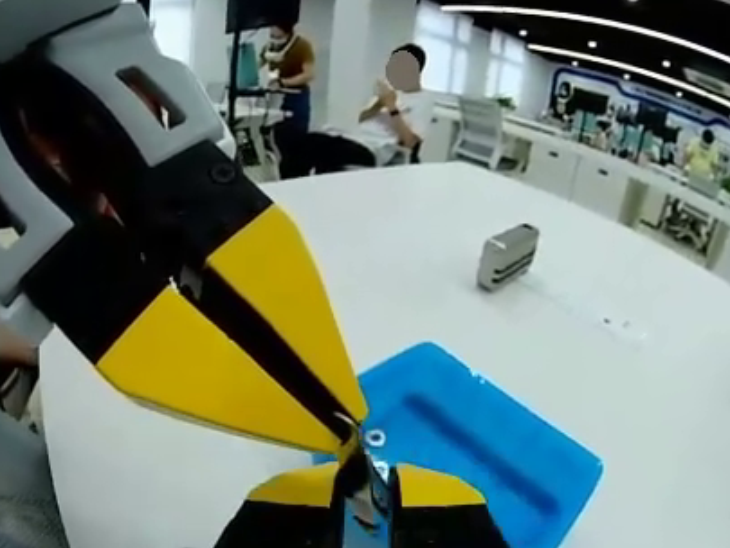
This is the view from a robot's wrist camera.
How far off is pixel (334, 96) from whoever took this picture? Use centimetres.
346.3 centimetres
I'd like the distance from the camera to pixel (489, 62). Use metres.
4.666 metres
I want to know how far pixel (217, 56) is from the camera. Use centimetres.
332.8 centimetres
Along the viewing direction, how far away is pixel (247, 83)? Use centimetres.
162.8 centimetres
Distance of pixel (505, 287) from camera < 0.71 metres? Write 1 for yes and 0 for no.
1
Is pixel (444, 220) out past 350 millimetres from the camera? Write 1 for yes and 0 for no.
1
